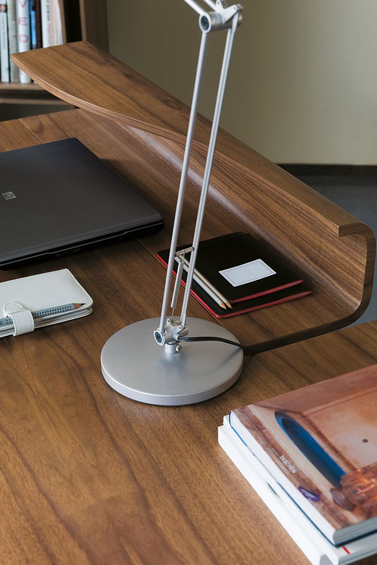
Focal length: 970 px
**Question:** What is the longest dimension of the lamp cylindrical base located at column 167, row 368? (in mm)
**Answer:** My estimate is 205 mm.

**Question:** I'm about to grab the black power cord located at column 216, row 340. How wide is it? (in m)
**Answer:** Around 0.005 m, I'd say.

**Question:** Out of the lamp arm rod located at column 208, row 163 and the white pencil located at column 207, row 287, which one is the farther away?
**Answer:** It's the white pencil.

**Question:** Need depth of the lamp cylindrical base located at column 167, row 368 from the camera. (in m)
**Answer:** The depth is 1.416 m.

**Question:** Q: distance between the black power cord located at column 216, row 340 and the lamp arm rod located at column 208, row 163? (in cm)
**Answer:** Approximately 28.1 cm.

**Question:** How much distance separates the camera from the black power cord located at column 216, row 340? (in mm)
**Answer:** Roughly 1444 mm from the viewpoint.

